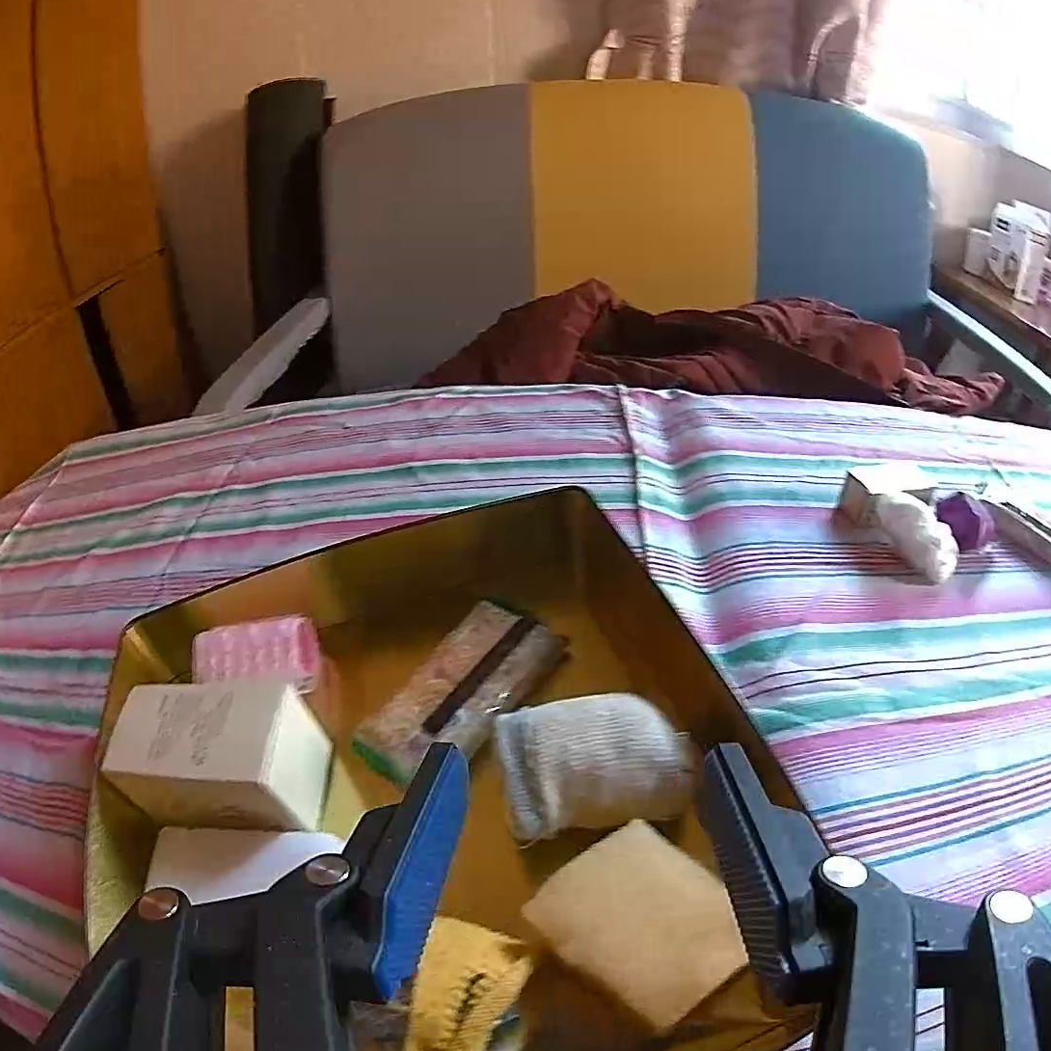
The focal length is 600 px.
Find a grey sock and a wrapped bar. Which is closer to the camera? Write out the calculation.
Grey sock: pixel (588, 774), depth ≈ 21.2 cm
Wrapped bar: pixel (463, 687), depth ≈ 26.4 cm
Compare the depths: 21.2 < 26.4
Closer: grey sock
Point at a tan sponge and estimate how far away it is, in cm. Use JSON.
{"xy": [636, 919], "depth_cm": 16.8}
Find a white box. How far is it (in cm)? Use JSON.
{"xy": [212, 765], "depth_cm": 19.7}
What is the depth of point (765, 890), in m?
0.07
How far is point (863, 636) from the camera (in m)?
0.31
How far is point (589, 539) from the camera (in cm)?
32.0
